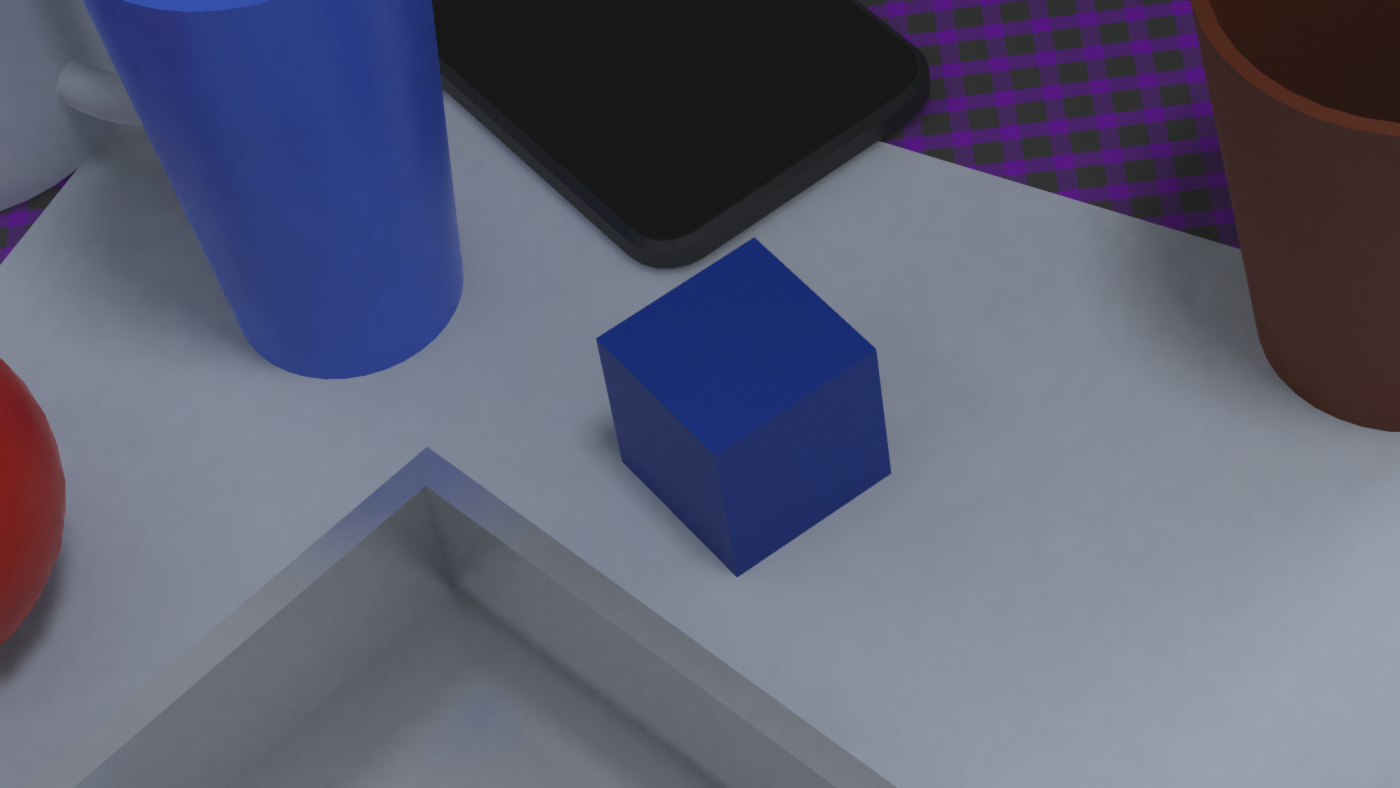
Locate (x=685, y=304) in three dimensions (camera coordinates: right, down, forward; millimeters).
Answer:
(-3, -16, 663)

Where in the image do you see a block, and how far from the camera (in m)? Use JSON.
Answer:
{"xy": [746, 405], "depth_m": 0.646}

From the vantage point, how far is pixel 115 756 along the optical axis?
61.8 cm

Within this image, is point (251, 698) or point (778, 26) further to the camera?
point (778, 26)

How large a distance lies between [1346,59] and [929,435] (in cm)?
10.5

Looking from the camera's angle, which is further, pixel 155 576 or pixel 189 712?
pixel 155 576

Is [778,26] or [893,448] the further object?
[778,26]

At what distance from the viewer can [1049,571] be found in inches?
25.99

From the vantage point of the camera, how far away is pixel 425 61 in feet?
2.172

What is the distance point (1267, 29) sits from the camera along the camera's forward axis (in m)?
0.660

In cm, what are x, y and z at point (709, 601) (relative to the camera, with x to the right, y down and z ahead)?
(0.2, 3.8, 66.5)

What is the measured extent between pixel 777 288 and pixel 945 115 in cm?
9.0

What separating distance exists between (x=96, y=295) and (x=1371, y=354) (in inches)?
10.06

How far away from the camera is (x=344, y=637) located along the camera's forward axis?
0.651 metres

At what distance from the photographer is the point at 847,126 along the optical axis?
725 mm

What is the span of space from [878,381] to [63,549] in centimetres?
16.0

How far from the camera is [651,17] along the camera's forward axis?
2.464 feet

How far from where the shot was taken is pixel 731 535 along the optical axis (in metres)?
0.658
